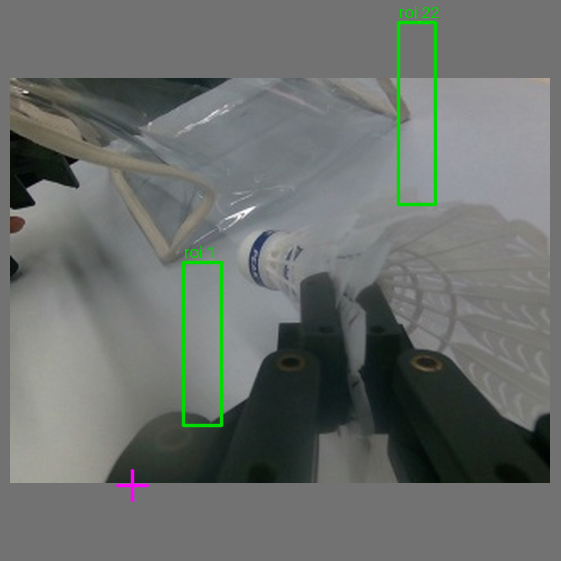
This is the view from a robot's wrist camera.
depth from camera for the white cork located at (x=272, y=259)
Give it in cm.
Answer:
16.6 cm
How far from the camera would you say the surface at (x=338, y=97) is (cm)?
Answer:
37.7 cm
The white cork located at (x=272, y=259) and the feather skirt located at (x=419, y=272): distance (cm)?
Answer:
6.5 cm
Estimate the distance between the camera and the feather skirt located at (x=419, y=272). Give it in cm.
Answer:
15.4 cm
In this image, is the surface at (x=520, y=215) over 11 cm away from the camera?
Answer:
yes
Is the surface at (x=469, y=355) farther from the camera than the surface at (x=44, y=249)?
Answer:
no
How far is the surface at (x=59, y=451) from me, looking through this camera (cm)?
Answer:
22.0 cm
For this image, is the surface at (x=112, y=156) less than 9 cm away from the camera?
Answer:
no
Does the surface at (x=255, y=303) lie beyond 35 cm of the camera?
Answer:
no
